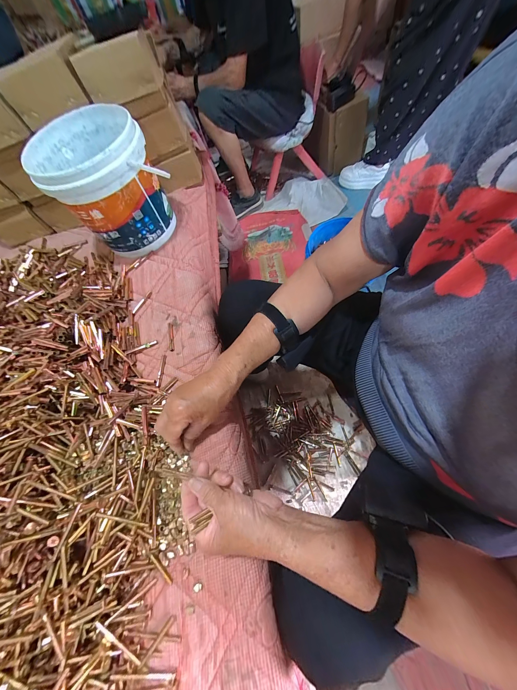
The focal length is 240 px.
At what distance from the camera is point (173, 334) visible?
1.479ft

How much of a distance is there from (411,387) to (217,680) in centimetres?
39.2

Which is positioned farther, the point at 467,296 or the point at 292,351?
the point at 292,351

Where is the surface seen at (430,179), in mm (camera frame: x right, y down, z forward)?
(160, -155, 222)

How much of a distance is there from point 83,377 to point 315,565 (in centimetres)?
41.3

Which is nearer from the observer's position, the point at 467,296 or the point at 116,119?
the point at 467,296

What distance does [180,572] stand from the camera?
0.300 m

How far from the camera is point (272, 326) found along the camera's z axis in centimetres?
36.8

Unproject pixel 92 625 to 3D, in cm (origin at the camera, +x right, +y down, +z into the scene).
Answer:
(-18.6, 31.4, 26.7)

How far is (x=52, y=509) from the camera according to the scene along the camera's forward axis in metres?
0.309

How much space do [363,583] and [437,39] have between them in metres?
1.448

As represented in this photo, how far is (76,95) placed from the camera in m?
0.450

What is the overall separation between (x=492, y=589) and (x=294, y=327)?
329mm

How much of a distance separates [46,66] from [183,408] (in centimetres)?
65.8

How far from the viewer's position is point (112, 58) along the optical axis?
40.9cm

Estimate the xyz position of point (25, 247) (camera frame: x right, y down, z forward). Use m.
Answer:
(-0.619, -0.257, 0.631)

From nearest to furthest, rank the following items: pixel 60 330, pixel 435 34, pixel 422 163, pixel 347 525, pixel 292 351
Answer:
pixel 422 163 → pixel 347 525 → pixel 292 351 → pixel 60 330 → pixel 435 34

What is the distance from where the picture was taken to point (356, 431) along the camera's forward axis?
77.0 centimetres

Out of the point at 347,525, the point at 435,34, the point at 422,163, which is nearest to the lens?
the point at 422,163

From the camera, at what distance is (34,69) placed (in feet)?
1.441

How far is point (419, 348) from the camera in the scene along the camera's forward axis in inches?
11.43

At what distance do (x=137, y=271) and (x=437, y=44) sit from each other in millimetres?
1244

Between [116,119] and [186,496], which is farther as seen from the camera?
[116,119]
